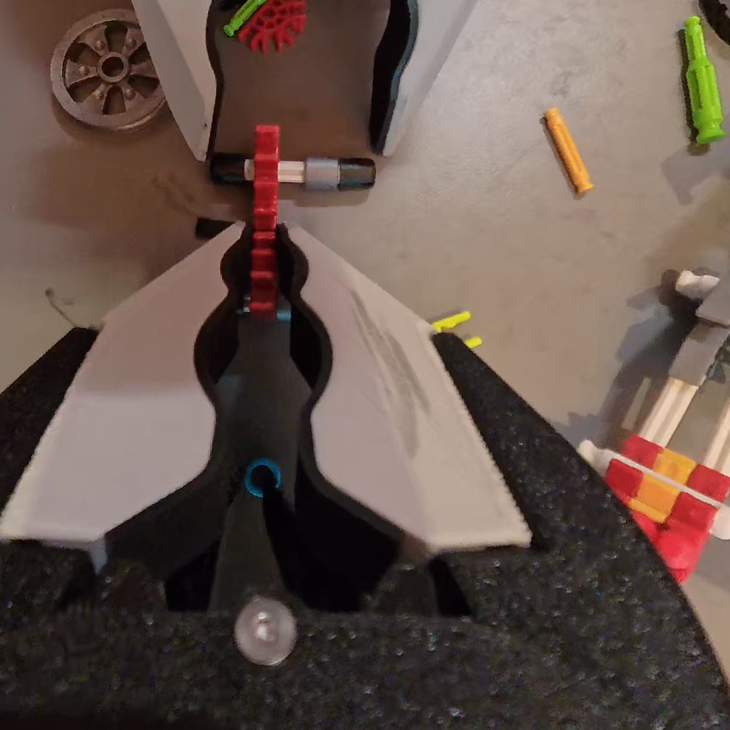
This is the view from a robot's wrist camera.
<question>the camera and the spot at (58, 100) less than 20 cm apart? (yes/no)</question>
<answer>Yes.</answer>
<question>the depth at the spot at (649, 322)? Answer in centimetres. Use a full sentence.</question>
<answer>Looking through the camera, the spot at (649, 322) is about 16.3 cm away.</answer>
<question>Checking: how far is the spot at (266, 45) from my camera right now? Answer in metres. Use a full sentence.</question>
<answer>Seen from the camera, the spot at (266, 45) lies at a depth of 0.148 m.</answer>
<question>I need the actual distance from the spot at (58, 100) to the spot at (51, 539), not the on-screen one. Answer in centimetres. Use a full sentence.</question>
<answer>The actual distance between the spot at (58, 100) and the spot at (51, 539) is close to 14.3 cm.</answer>
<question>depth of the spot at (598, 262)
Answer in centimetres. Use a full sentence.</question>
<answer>The distance between the lens and the spot at (598, 262) is 16.1 cm.</answer>
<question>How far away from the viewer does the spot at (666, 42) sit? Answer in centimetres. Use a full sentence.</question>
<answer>From where the picture was taken, the spot at (666, 42) is about 16.5 cm away.</answer>
